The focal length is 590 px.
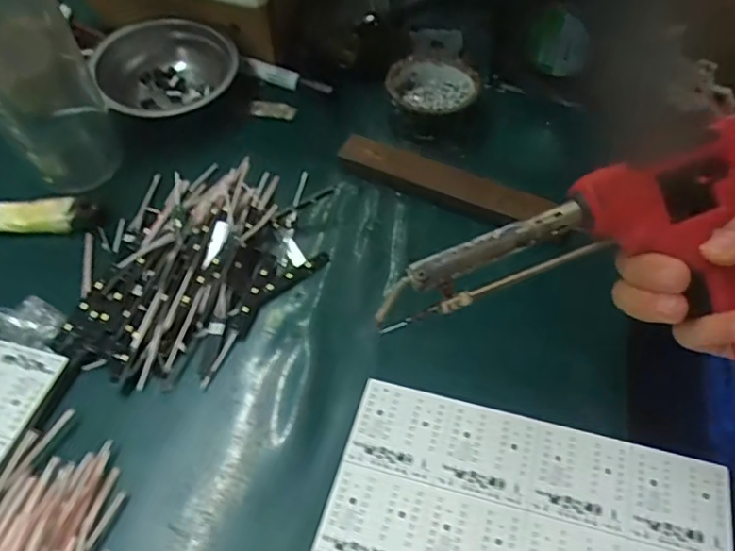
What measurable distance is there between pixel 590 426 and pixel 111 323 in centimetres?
32.3

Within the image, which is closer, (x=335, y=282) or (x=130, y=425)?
(x=130, y=425)

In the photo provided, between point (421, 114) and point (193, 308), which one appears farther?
point (421, 114)

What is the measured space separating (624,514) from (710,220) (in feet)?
0.60

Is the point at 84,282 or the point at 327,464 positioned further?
the point at 84,282

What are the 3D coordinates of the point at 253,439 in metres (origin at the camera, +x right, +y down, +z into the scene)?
(-0.071, 0.103, 0.377)

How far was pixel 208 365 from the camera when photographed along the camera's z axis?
1.332 feet

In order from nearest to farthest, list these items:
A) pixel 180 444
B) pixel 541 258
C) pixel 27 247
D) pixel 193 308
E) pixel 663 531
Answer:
pixel 541 258
pixel 663 531
pixel 180 444
pixel 193 308
pixel 27 247

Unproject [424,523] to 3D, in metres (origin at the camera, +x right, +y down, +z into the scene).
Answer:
(0.033, 0.144, 0.344)

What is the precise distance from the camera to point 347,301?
438 millimetres

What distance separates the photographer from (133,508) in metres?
0.36

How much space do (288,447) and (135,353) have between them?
0.12 metres

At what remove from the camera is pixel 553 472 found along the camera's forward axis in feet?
1.17

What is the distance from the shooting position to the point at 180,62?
56.9cm

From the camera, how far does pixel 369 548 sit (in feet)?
1.10

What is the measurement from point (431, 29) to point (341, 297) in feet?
1.05

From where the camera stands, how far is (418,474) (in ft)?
1.18

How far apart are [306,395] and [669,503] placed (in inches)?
9.12

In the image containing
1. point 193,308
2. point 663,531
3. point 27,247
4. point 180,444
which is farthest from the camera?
point 27,247

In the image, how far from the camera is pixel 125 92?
0.56 m

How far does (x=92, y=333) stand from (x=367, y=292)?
18.8 centimetres

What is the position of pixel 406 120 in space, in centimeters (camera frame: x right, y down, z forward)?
(3.4, -13.4, 51.0)

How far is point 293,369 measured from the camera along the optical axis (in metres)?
0.41
